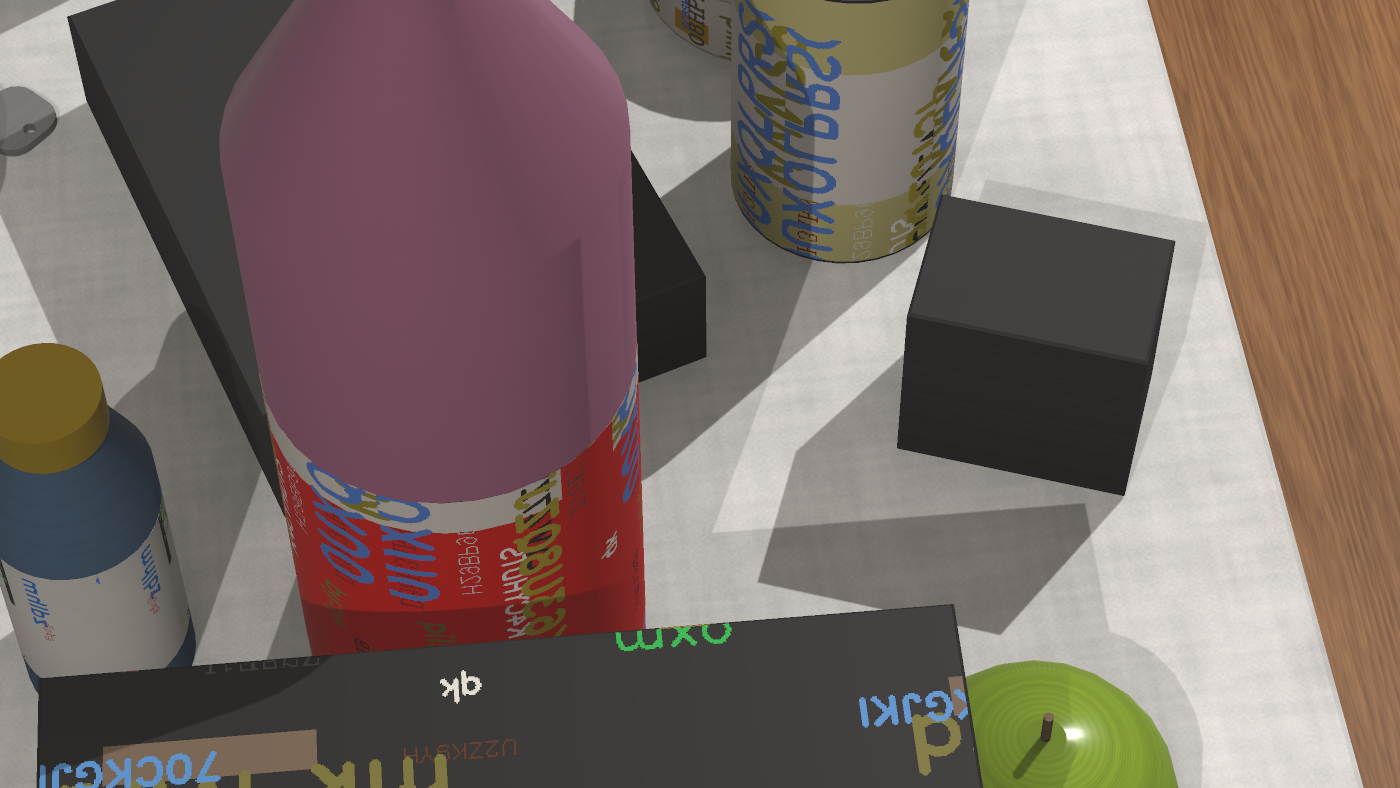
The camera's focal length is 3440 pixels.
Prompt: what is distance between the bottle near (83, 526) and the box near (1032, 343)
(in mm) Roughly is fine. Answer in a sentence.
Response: In the real scene, the bottle near (83, 526) and the box near (1032, 343) are separated by 254 mm, point to point.

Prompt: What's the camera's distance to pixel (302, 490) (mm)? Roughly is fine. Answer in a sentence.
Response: The distance from the camera to pixel (302, 490) is 798 mm.

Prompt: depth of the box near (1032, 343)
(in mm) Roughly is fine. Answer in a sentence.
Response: The z-distance from the camera to the box near (1032, 343) is 914 mm.

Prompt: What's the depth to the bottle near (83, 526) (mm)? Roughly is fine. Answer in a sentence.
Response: The bottle near (83, 526) sits 849 mm from the camera.

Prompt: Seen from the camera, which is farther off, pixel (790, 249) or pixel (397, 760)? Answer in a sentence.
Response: Of the two, pixel (790, 249) and pixel (397, 760), the farther is pixel (790, 249).

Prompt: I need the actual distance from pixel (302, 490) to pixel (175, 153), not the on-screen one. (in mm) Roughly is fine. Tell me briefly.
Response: Straight-line distance, pixel (302, 490) to pixel (175, 153): 213 mm.

